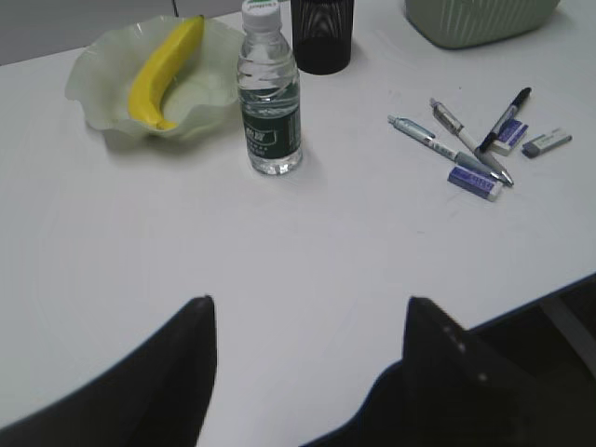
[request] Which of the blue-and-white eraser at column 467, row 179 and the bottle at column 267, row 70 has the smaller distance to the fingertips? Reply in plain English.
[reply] The bottle is nearest.
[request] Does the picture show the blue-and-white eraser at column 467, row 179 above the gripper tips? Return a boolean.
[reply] True.
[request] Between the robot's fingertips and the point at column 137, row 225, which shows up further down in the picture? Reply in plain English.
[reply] The robot's fingertips are further down in the picture.
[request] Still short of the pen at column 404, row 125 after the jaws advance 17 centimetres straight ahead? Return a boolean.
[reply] True
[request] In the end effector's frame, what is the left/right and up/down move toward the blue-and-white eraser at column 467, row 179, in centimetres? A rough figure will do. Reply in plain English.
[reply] You'd move 16 centimetres to the right and 6 centimetres down.
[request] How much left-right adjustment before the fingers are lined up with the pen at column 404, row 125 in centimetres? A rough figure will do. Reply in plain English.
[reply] Something like 11 centimetres to the right.
